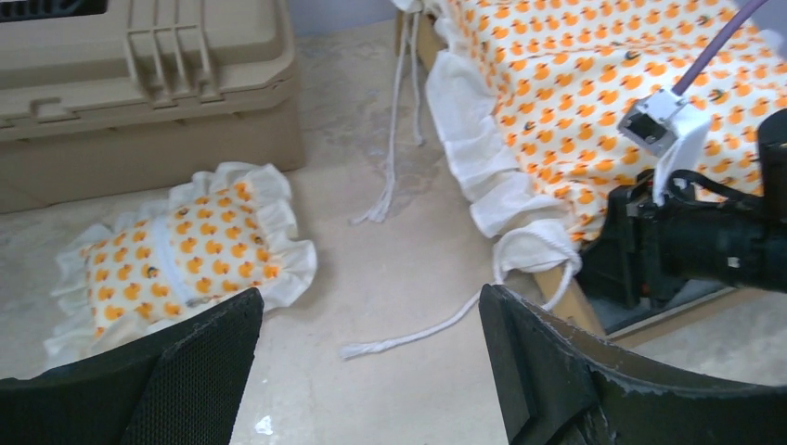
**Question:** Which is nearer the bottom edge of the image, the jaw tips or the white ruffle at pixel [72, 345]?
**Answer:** the white ruffle at pixel [72, 345]

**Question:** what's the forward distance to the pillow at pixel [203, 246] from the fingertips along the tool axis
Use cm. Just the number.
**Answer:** 17.0

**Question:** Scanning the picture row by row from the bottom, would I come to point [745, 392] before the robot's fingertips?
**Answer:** yes

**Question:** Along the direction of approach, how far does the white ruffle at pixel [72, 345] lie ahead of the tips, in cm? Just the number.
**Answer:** 8.4

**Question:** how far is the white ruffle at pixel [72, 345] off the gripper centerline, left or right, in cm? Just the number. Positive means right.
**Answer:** -30.1

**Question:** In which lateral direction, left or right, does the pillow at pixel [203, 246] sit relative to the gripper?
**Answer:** left

